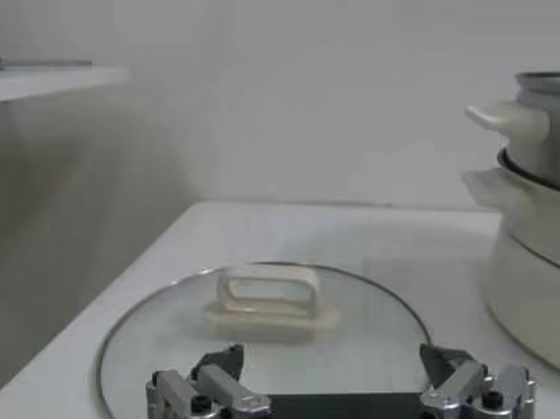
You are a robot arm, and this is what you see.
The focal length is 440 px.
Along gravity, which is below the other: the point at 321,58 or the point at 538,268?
point at 538,268
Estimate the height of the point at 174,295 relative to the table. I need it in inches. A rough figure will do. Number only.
0
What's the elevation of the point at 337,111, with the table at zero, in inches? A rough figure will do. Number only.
6
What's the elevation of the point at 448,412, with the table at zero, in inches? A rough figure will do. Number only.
6
